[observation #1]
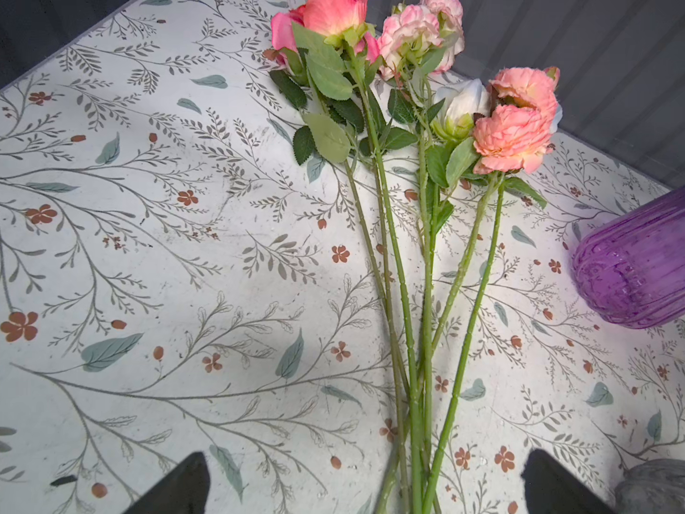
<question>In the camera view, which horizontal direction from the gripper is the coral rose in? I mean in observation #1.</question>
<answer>right</answer>
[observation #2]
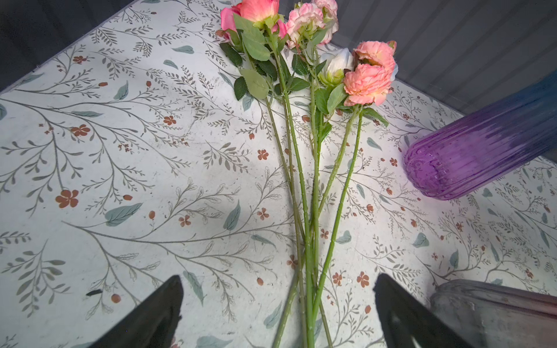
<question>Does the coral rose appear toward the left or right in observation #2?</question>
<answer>right</answer>
